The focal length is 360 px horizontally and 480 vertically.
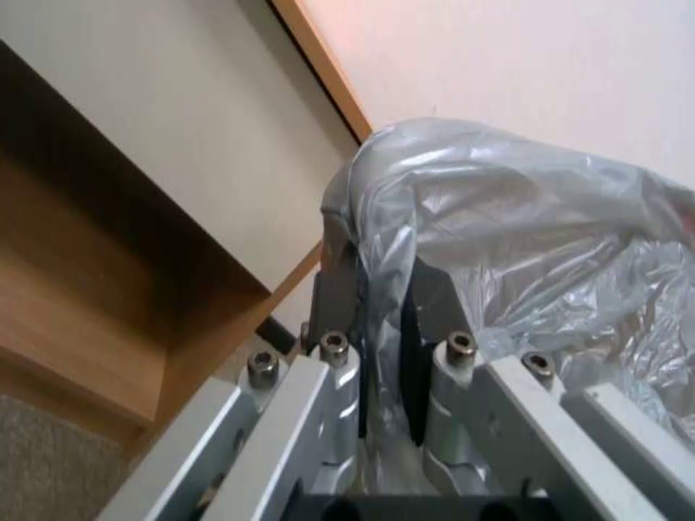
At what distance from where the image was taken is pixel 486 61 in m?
0.641

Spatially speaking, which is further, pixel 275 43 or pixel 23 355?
pixel 23 355

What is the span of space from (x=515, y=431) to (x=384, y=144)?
0.091 metres

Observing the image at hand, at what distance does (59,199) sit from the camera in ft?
1.608

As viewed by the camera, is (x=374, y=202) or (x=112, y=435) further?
(x=112, y=435)

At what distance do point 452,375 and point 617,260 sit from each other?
0.408ft

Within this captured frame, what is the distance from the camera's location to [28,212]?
446mm

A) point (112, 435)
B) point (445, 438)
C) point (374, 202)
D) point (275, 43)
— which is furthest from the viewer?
point (112, 435)

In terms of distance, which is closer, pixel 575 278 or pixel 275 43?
pixel 575 278

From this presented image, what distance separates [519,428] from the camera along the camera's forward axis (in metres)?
0.072

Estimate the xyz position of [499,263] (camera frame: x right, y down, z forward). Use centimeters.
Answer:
(6.7, 0.1, 15.5)

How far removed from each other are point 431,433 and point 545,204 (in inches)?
3.94

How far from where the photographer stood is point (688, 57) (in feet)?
2.331

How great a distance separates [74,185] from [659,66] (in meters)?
1.083

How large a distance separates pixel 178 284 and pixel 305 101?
43.2 cm

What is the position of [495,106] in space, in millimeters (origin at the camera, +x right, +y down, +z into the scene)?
(290, -224, 683)

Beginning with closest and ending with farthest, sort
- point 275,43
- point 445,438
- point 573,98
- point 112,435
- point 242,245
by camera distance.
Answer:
point 445,438
point 275,43
point 242,245
point 112,435
point 573,98

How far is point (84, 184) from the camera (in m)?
0.538

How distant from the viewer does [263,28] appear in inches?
9.79

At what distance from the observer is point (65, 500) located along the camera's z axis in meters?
0.383

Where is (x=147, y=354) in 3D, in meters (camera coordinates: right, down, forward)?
(-0.279, 0.099, 0.491)

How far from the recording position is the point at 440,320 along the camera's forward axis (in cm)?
10.3

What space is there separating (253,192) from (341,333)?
23.1cm
